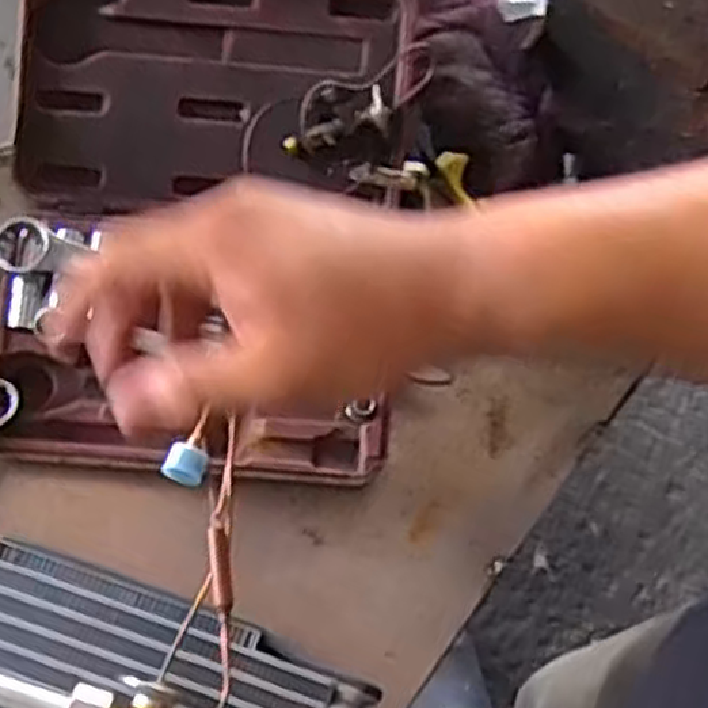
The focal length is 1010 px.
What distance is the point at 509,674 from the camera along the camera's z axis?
1336mm

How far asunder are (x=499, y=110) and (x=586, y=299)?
0.32 m

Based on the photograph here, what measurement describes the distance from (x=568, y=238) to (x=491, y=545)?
0.28 m

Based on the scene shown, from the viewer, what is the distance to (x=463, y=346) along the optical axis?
36.5 cm

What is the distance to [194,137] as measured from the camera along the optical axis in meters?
0.63

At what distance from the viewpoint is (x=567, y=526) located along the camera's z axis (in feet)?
4.56

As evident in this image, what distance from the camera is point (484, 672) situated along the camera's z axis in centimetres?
131.9

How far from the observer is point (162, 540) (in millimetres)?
583

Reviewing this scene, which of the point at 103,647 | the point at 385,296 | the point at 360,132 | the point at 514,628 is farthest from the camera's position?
the point at 514,628

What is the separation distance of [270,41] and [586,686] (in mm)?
500

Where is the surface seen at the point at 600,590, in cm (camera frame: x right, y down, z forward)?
(32.7, 31.7, 136.2)

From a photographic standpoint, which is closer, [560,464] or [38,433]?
[38,433]

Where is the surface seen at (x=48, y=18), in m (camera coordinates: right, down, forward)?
(-0.186, -0.203, 0.615)

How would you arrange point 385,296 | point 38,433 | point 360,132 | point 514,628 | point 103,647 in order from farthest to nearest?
point 514,628 → point 360,132 → point 38,433 → point 103,647 → point 385,296

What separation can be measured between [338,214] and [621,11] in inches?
10.57

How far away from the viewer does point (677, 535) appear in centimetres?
142.0

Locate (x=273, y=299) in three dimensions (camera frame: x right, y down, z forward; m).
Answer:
(-0.028, -0.018, 0.344)

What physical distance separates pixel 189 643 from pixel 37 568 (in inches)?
3.28

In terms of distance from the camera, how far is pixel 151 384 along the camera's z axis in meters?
0.36

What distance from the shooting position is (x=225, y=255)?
0.35m

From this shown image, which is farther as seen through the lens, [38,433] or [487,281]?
[38,433]

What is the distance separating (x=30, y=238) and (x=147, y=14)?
0.503 feet

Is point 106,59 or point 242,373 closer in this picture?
point 242,373
